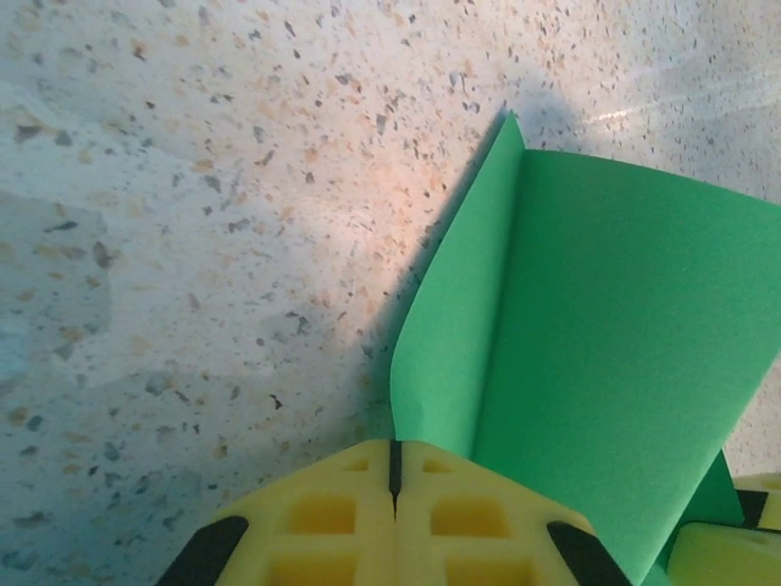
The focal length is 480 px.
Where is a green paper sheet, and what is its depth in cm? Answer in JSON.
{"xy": [590, 341], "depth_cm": 10.7}
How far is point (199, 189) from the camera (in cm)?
8.0
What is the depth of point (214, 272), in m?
0.082
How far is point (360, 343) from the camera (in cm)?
10.2
